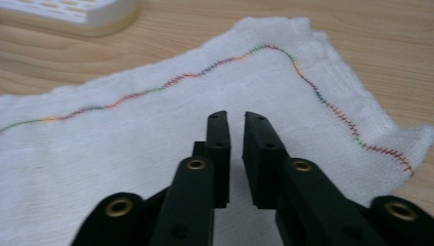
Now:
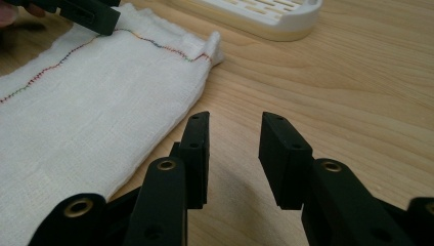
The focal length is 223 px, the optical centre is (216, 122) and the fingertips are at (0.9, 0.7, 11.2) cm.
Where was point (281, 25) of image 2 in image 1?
[91, 20]
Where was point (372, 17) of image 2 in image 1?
out of view
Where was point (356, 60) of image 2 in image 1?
[169, 39]
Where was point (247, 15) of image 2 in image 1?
[57, 17]
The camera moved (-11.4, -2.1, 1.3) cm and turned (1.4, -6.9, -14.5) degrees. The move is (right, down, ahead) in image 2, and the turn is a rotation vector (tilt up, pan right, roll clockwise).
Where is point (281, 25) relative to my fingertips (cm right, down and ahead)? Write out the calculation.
Same point in image 1: (91, 20)
Lens distortion: small
Without the rotation = (91, 20) rotated by (-1.4, 6.9, 14.5) degrees = (152, 8)
Disparity in x = 152 − 281 = -129 px
Pixels from centre = 152 − 216 = -64 px
Depth = (focal length × move right − pixels from centre × move ahead) ÷ disparity = (223 × (-11.4) − (-64) × 1.3) ÷ (-129) = (-2542.2 − (-83.2)) ÷ (-129) = -2459 ÷ (-129) = 19.1 cm
Right of the camera = (x − centre x) × depth ÷ focal length = (281 − 216) × 19.1 ÷ 223 = 5.6 cm
Down from the camera = (y − centre y) × depth ÷ focal length = (25 − 122) × 19.1 ÷ 223 = -8.3 cm
From the fingertips = (right, down, depth) − fingertips = (5.6, -8.3, 19.1) − (0.9, 0.7, 11.2) = (4.7, -9.0, 7.9) cm
If I closed now, would that point be between the fingertips? no
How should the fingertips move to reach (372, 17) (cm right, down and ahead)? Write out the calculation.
Same point in image 1: out of view, so can't triangulate
Depth by eye ≈ 22.0 cm
Right of the camera = (x − centre x) × depth ÷ focal length = (372 − 216) × 22.0 ÷ 223 = 15.4 cm
Down from the camera = (y − centre y) × depth ÷ focal length = (17 − 122) × 22.0 ÷ 223 = -10.4 cm
From the fingertips = (right, down, depth) − fingertips = (15.4, -10.4, 22.0) − (0.9, 0.7, 11.2) = (14.5, -11.1, 10.8) cm
If I closed now, would that point be between the fingertips? no
